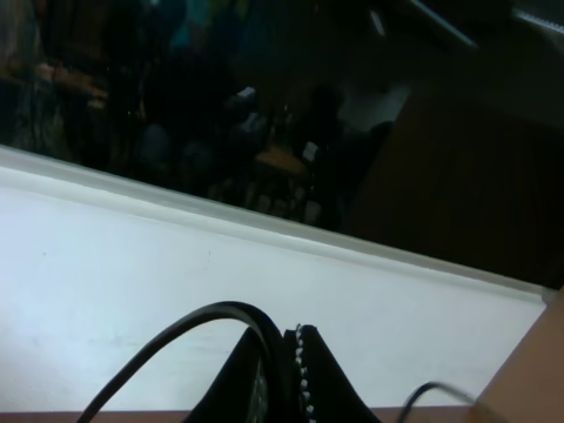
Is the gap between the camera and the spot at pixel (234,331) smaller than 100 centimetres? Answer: Yes
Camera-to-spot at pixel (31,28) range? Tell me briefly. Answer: Maybe 44.4 centimetres.
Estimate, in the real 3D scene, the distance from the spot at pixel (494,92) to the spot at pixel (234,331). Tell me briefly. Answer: My estimate is 62.1 centimetres.
